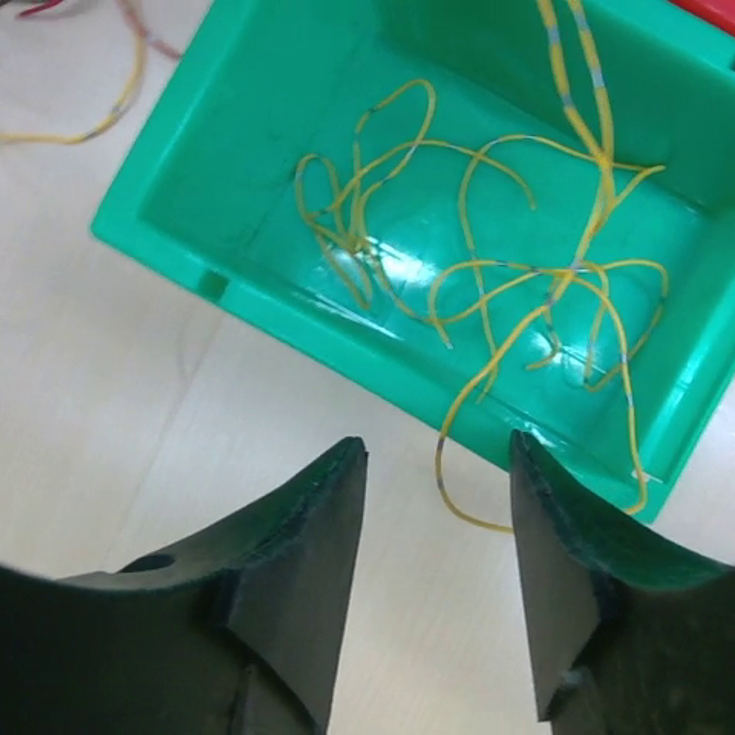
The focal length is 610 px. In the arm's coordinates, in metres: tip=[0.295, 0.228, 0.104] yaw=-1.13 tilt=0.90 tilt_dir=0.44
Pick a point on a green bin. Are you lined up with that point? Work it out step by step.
Green bin: at (273, 92)
Where the gripper would land if it went straight down: (437, 447)
Offset right in the image ≈ -0.049 m
Offset up in the image ≈ 0.104 m
Image right, in the arm's axes = (cos(yaw), sin(yaw)) = (cos(-1.13), sin(-1.13)) = (0.427, -0.904)
Image up, in the arm's axes = (-sin(yaw), cos(yaw)) = (0.904, 0.427)
Move = offset right × image right + offset up × image up = -0.049 × (0.427, -0.904) + 0.104 × (0.904, 0.427) = (0.073, 0.089) m
Goal = tip + move = (0.295, 0.228) + (0.073, 0.089) = (0.368, 0.317) m
Distance to move = √(0.073² + 0.089²) = 0.115 m
Lined up (within 0.02 m)? 0.115 ≥ 0.02, so no
